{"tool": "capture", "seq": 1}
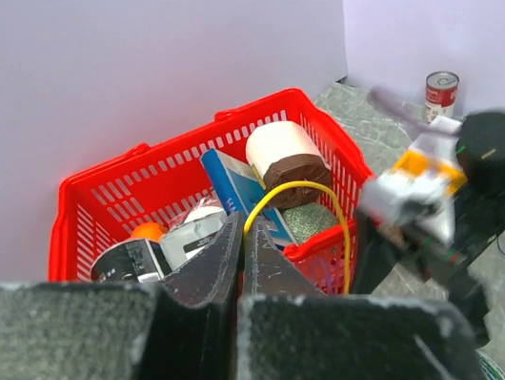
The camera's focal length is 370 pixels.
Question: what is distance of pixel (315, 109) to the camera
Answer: It's 61.2 centimetres away.

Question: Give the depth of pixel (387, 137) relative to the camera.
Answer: About 86.3 centimetres from the camera.

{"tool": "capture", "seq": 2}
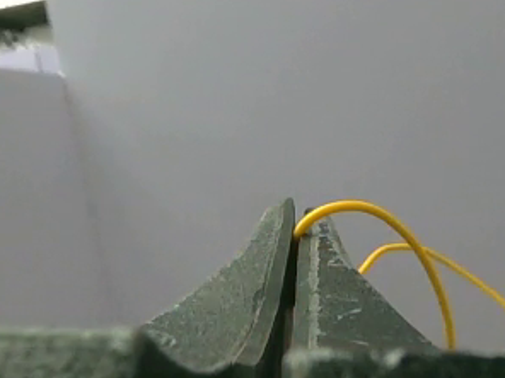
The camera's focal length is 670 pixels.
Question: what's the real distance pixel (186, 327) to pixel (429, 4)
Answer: Around 60.9 centimetres, point to point.

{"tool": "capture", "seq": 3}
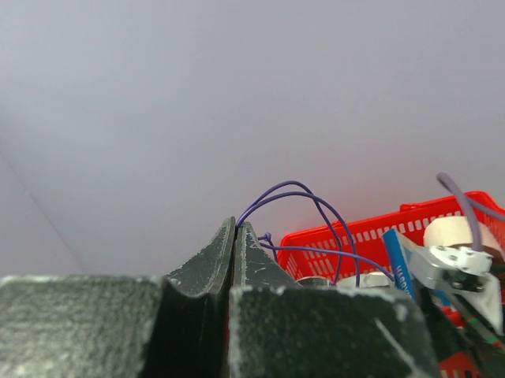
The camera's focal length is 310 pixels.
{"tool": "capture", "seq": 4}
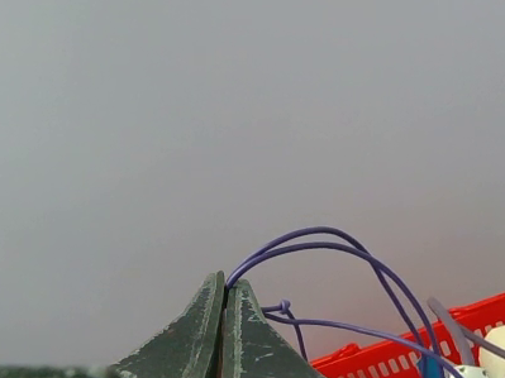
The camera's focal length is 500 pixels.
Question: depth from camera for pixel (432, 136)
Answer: About 79.4 centimetres from the camera.

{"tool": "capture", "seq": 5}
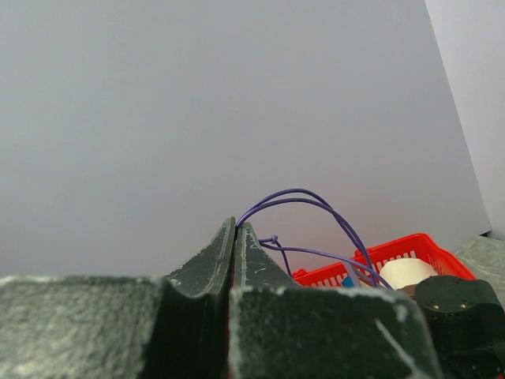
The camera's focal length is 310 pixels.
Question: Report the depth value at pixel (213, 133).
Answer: Somewhere near 69.6 centimetres.

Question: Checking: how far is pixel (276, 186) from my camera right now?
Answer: It's roughly 75.7 centimetres from the lens.

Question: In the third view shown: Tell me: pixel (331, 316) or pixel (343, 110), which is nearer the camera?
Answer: Pixel (331, 316) is closest.

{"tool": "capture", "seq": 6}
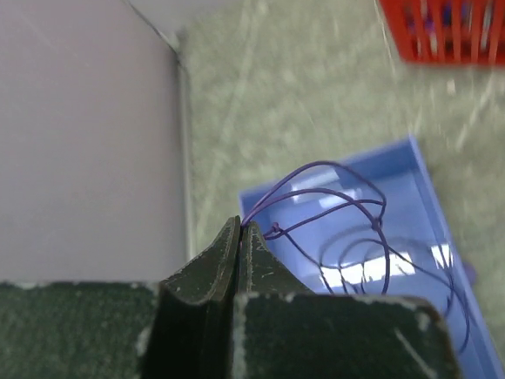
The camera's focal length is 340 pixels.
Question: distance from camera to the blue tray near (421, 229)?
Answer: The blue tray near (421, 229) sits about 31.7 centimetres away.

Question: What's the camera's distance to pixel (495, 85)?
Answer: 32.8 centimetres from the camera.

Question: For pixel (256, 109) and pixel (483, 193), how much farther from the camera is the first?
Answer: That's about 14.4 centimetres.

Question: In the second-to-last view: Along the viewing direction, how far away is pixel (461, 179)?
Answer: 91.4 centimetres.

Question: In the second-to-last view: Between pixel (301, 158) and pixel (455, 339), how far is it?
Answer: Looks like 53.2 centimetres.

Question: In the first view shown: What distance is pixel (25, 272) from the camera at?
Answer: Looks like 66.0 centimetres.

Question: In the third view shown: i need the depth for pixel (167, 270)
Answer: Approximately 76.5 centimetres.

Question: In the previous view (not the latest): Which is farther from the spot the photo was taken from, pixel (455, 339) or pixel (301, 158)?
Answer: I think pixel (301, 158).

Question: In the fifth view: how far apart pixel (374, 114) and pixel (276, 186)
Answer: Looks like 32.5 centimetres.

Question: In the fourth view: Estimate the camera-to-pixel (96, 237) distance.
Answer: About 67.9 centimetres from the camera.

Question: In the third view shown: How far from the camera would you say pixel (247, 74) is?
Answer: It's about 65.2 centimetres away.

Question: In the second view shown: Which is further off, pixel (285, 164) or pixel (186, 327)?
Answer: My answer is pixel (285, 164).

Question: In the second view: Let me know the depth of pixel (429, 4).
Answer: I'd say 63.0 centimetres.

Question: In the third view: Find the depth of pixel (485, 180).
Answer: It's 81.2 centimetres away.

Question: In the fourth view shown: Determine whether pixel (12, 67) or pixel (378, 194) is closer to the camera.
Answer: Going with pixel (12, 67).

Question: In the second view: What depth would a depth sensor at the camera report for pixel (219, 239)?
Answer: Looks like 71.6 centimetres.

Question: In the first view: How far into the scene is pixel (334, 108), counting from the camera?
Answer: Close to 97.4 centimetres.

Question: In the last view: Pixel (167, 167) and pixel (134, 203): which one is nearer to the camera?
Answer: I'd say pixel (134, 203).

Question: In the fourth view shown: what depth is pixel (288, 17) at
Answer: About 72.2 centimetres from the camera.

